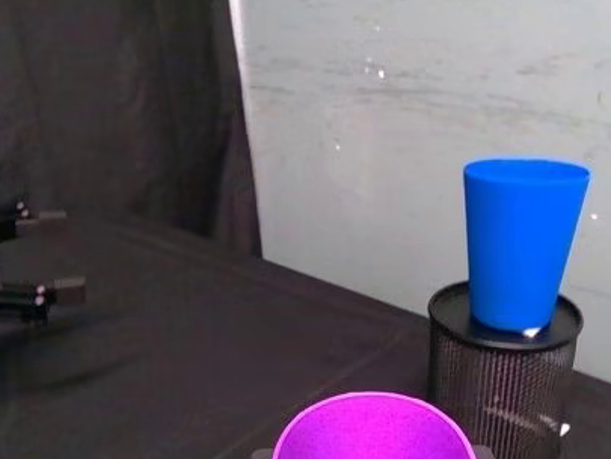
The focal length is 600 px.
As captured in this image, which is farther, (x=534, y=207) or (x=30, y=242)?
(x=30, y=242)

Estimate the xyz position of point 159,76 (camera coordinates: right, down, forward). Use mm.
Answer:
(-230, -240, 967)

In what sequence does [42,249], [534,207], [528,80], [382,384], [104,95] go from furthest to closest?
[104,95]
[42,249]
[528,80]
[382,384]
[534,207]

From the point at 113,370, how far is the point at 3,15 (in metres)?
0.582

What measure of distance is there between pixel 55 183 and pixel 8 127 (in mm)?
99

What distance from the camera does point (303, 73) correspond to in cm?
96.6

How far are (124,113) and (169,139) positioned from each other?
0.086 m

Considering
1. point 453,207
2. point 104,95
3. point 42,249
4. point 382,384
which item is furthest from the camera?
point 104,95

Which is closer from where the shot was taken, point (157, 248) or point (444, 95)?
point (157, 248)

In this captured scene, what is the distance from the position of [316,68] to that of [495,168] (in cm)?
65.4

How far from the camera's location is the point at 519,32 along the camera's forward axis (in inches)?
27.19

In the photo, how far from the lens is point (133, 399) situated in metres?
0.425

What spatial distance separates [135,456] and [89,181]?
646 mm

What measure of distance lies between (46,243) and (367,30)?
1.696ft

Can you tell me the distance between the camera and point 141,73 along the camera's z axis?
947 millimetres

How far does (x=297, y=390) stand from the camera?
431mm

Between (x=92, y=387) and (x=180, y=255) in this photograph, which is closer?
(x=92, y=387)

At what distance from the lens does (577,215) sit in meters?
0.289

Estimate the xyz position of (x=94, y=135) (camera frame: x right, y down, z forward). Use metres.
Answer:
(-0.318, -0.141, 0.921)

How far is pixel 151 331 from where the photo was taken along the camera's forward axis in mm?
527

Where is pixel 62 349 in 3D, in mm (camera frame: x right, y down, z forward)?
(-205, 102, 501)

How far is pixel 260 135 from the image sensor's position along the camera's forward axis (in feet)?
3.555

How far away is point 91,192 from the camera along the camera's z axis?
93.6cm
